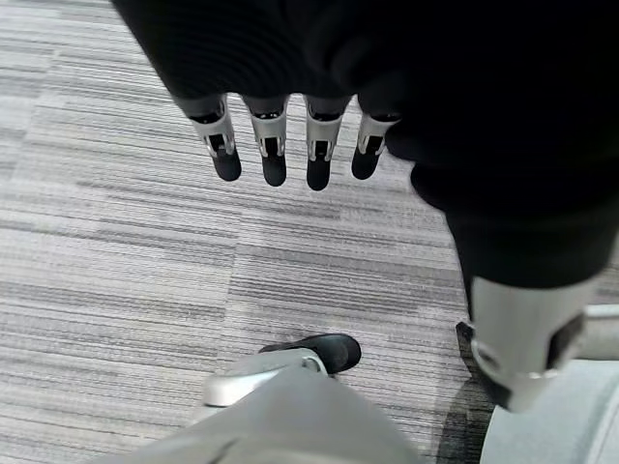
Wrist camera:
What's the additional depth of the surface at [355, 390] compared with the surface at [512, 259] in cm? Format: JSON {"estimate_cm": 46.2}
What's the additional depth of the surface at [11, 359] compared with the surface at [271, 144] in cm? Format: JSON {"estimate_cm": 35.1}
What's the additional depth of the surface at [258, 191] compared with the surface at [501, 296] in cm? Format: JSON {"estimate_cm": 51.5}
From this vantage point, how far off is the surface at [458, 293] in cm? Format: JSON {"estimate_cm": 57.3}
Estimate how far the surface at [11, 359] lies from the surface at [458, 293] in the physical scene. Answer in cm. Format: JSON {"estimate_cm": 81.0}
What distance is there between the surface at [258, 191] and the surface at [501, 296] in cm? Format: JSON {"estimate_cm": 55.6}
